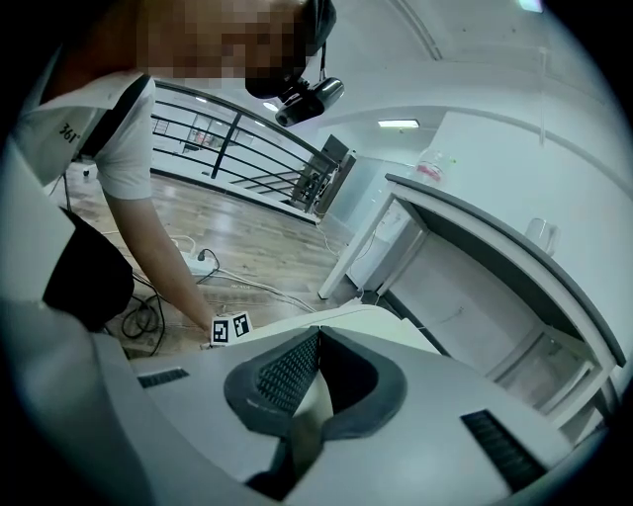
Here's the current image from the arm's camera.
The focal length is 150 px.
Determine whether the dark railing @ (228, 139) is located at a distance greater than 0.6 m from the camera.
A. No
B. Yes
B.
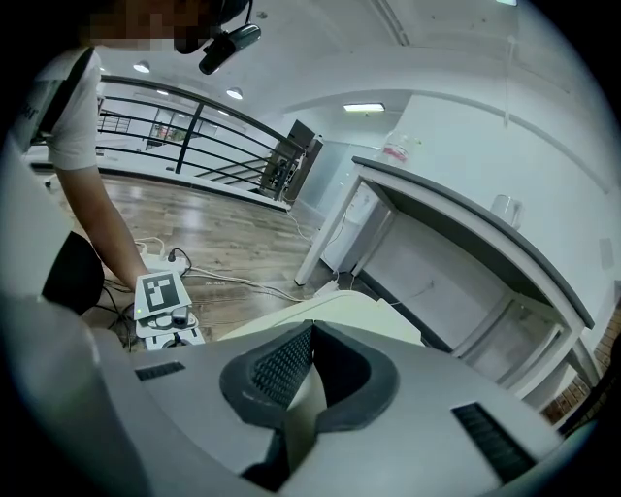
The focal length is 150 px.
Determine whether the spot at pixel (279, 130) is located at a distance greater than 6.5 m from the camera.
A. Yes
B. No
B.
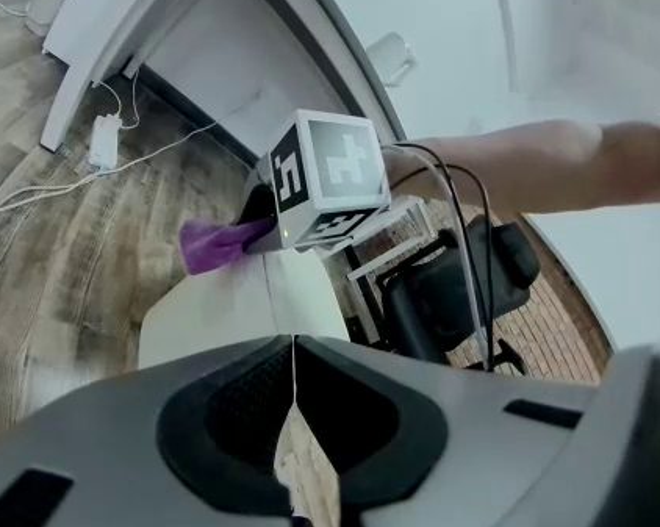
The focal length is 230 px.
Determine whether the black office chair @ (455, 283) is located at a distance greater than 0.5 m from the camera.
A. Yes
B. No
A.
